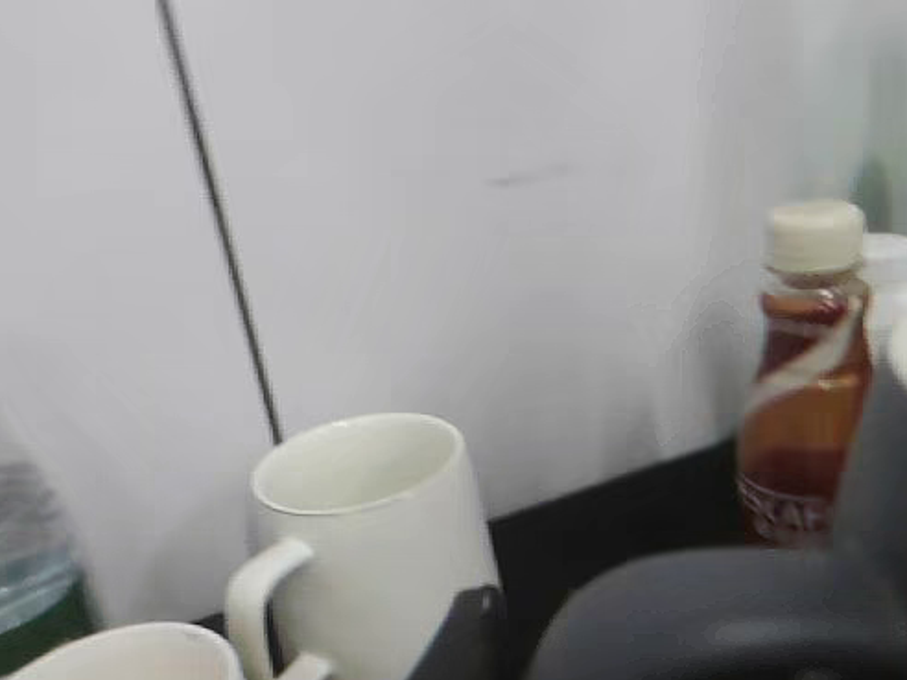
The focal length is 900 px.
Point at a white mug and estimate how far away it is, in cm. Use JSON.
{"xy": [371, 616], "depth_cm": 32.8}
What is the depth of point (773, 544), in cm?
34.0
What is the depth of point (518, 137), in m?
0.416
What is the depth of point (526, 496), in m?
0.473
